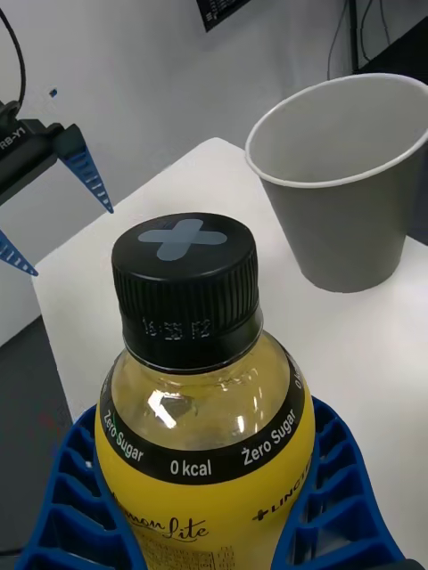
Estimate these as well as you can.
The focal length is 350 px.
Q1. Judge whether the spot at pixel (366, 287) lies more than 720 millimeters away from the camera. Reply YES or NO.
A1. NO

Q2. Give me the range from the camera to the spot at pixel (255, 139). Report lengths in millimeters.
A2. Maybe 449 millimeters.

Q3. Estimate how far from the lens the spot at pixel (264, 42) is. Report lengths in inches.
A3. The camera is 67.6 inches from the spot at pixel (264, 42).

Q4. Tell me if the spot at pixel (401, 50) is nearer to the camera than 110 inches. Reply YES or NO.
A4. YES

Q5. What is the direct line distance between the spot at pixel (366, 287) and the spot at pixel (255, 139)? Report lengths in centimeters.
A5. Looks like 26.0 centimeters.

